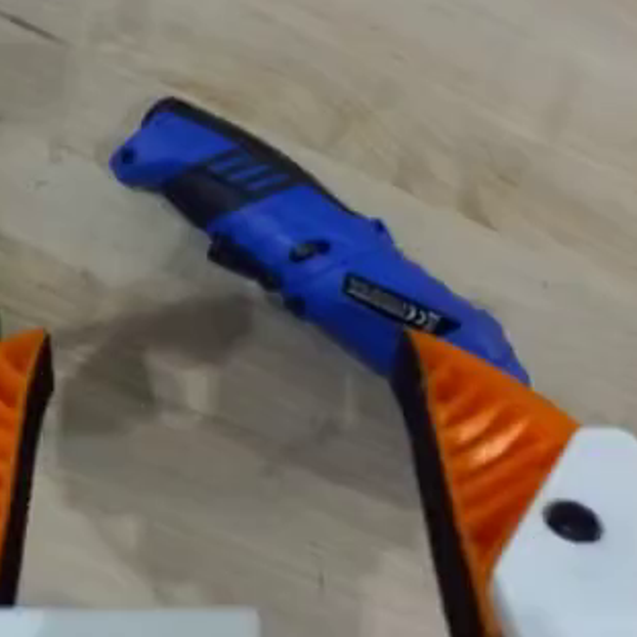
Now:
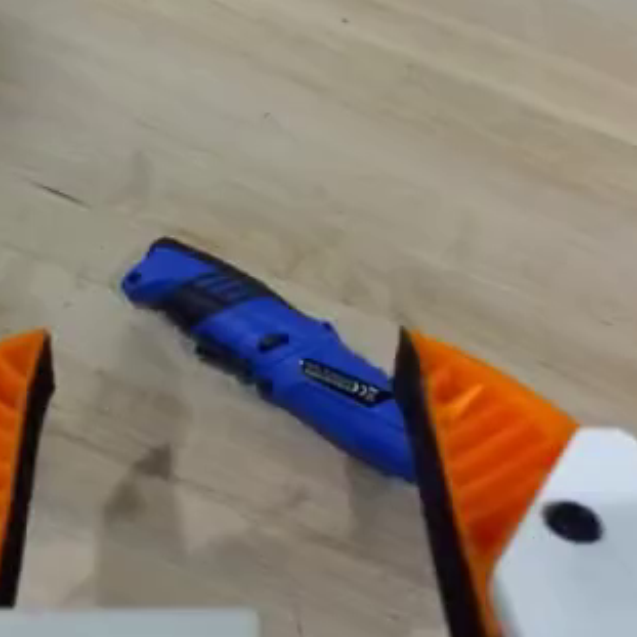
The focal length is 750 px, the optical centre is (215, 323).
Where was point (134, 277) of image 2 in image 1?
[128, 154]
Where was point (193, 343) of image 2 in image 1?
[206, 240]
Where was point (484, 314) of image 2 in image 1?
[575, 204]
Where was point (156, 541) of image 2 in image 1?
[156, 481]
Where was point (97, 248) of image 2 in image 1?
[78, 106]
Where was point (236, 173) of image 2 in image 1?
out of view
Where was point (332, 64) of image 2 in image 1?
out of view
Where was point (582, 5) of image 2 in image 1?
out of view
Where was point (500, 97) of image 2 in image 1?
out of view
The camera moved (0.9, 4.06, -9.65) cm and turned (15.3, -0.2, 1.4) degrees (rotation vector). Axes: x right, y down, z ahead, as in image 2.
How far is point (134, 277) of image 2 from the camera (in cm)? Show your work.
In image 1: (128, 154)
Lens distortion: small
Corrected for the turn = (128, 154) rotated by (-15.3, 0.2, -1.4) degrees = (131, 359)
Parallax in y = 359 - 277 = 82 px
Pixels from centre = 359 - 323 = 36 px
Depth = (focal length · move down - pixels from centre · move ahead) / parallax = (750 · 4.06 - 36 · (-9.65)) / 82 = (3045 - (-347.4)) / 82 = 3392.4 / 82 = 41.4 cm
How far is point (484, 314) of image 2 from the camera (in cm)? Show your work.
In image 1: (575, 204)
Lens distortion: small
Corrected for the turn = (575, 204) rotated by (-15.3, 0.2, -1.4) degrees = (575, 397)
Parallax in x = 575 - 484 = 91 px
Pixels from centre = 575 - 215 = 360 px
Depth = (focal length · move right - pixels from centre · move ahead) / parallax = (750 · 0.9 - 360 · (-9.65)) / 91 = (675 - (-3474)) / 91 = 4149 / 91 = 45.6 cm
